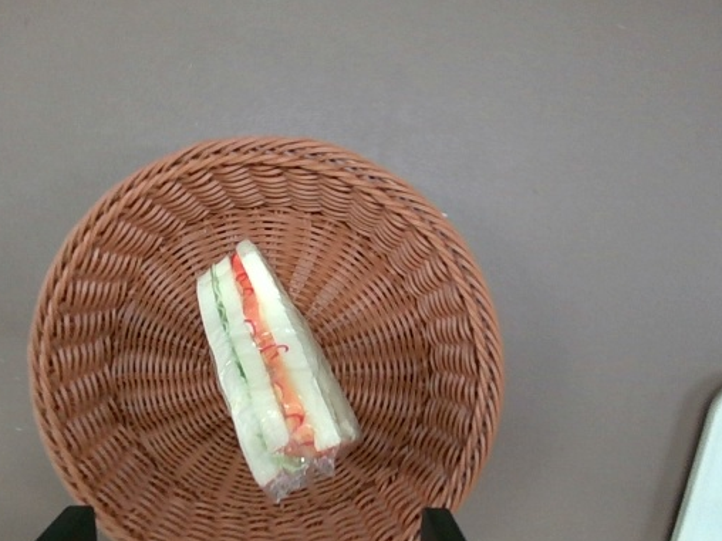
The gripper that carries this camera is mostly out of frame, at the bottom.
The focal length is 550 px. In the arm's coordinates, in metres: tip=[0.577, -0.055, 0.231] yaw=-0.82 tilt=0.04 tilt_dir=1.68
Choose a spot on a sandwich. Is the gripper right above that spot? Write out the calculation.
Sandwich: at (273, 372)
Where the gripper would land: (285, 414)
Error right in the picture ≈ -0.007 m
Error up in the picture ≈ 0.017 m
Picture right, in the arm's axes = (cos(yaw), sin(yaw)) = (cos(-0.82), sin(-0.82)) = (0.682, -0.731)
Picture up, in the arm's axes = (-sin(yaw), cos(yaw)) = (0.731, 0.682)
Move = error right · picture right + error up · picture up = -0.007 · (0.682, -0.731) + 0.017 · (0.731, 0.682) = (0.008, 0.017) m
Target = tip + move = (0.577, -0.055) + (0.008, 0.017) = (0.585, -0.038) m
Length of the move = √(0.008² + 0.017²) = 0.019 m
Lined up (within 0.02 m)? 0.019 < 0.02, so yes
